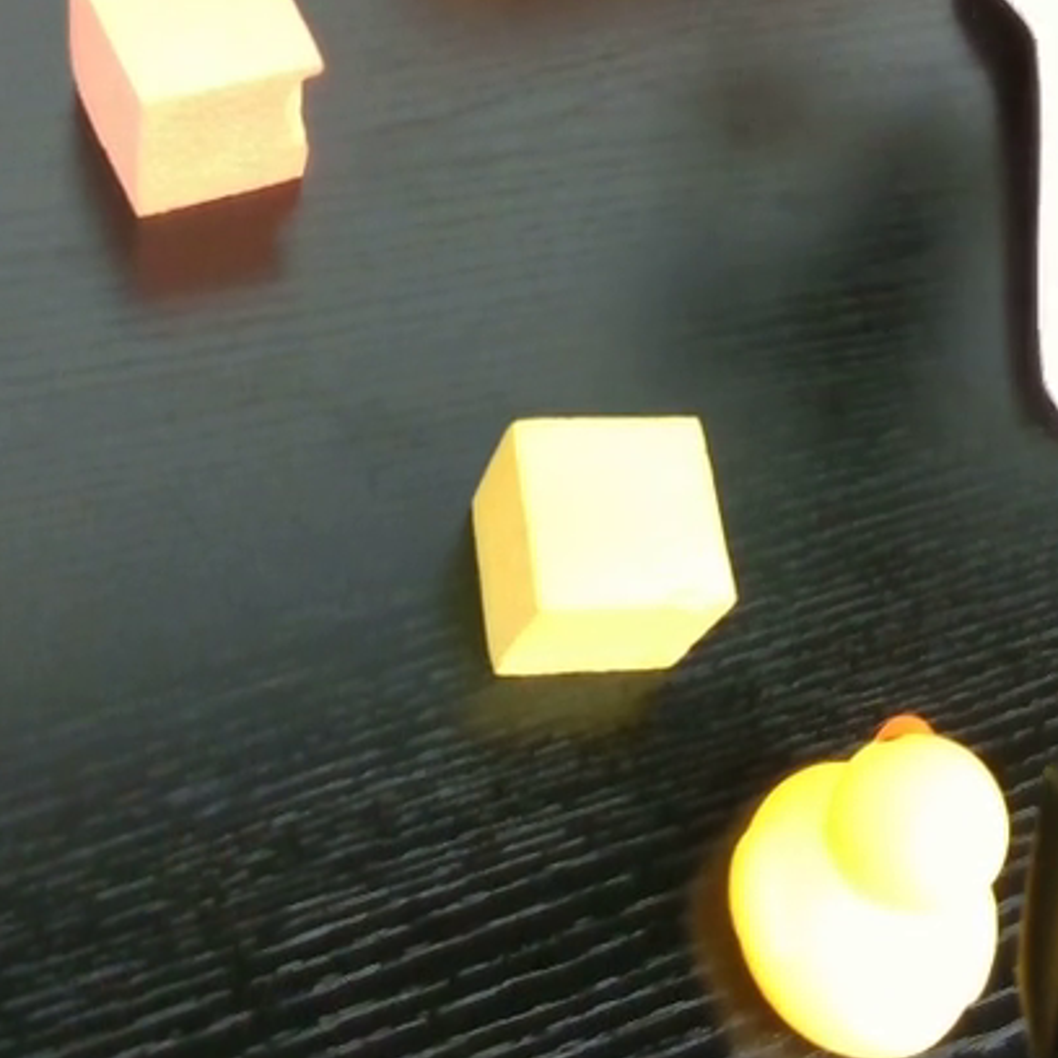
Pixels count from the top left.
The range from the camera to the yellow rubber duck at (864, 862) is 26 centimetres.
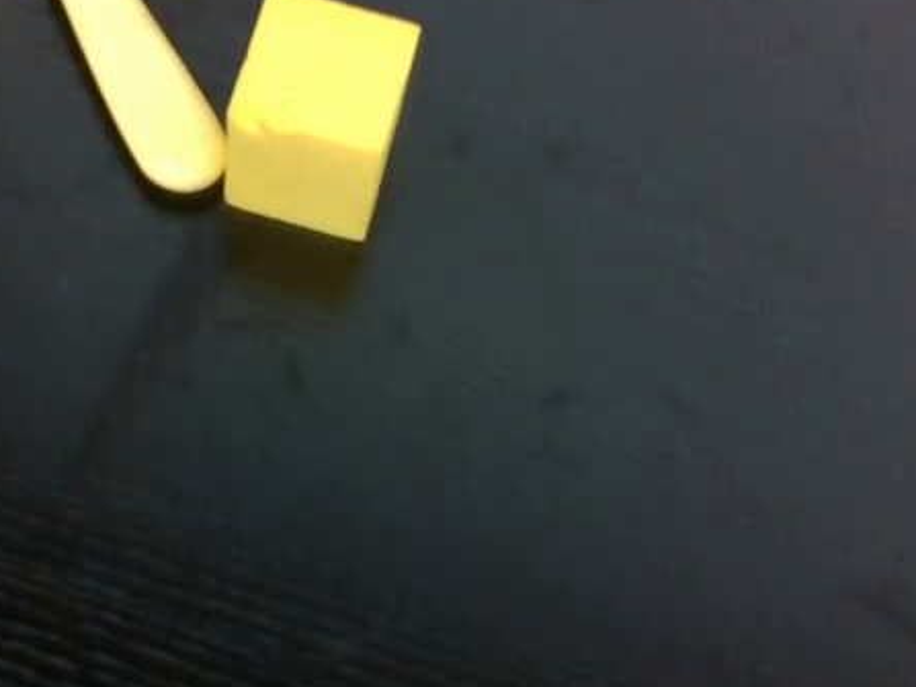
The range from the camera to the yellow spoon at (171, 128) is 30 centimetres.
